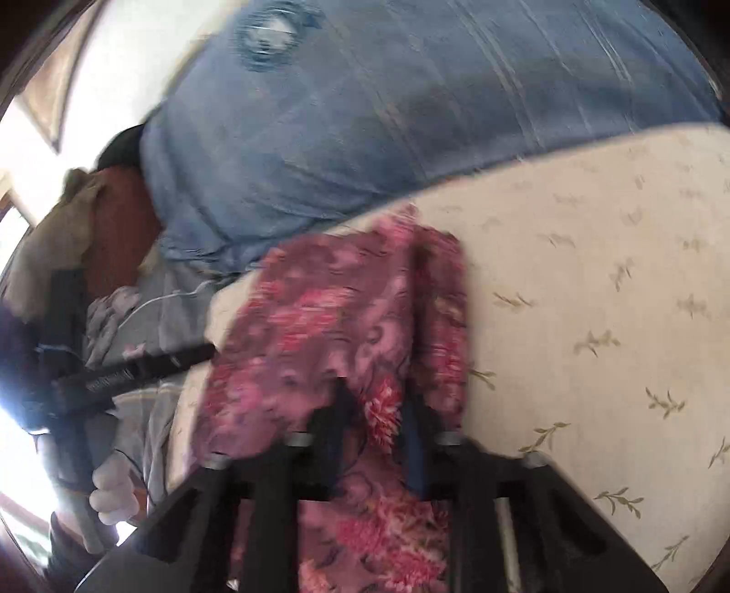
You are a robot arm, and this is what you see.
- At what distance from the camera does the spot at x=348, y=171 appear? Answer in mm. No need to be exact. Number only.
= 339
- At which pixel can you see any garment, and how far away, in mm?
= x=338, y=310, 162 mm
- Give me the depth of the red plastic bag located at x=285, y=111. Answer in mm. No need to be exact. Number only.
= Not in this picture
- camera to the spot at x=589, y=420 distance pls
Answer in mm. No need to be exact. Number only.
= 90
